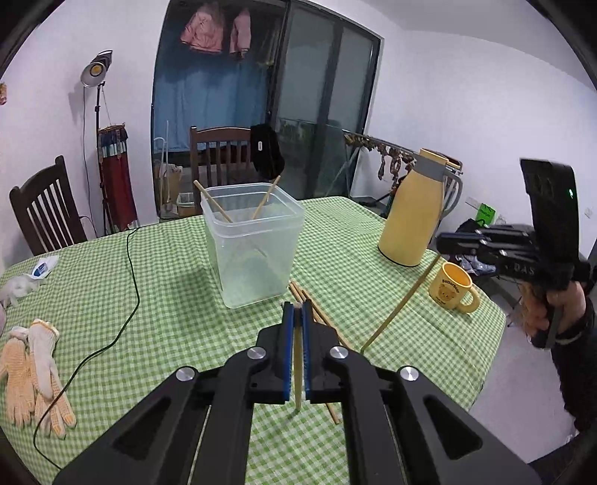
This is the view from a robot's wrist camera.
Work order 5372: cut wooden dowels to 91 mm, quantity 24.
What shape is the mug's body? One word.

Cylindrical

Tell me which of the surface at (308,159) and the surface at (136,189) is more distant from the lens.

the surface at (308,159)

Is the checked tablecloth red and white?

No, the checked tablecloth is green and white.

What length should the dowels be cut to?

91 mm

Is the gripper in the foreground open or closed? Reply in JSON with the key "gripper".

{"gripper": "closed"}

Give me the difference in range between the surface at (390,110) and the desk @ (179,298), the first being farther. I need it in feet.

6.6 ft

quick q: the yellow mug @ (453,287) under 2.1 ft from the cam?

yes

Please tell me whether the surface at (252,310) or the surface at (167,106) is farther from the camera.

the surface at (167,106)

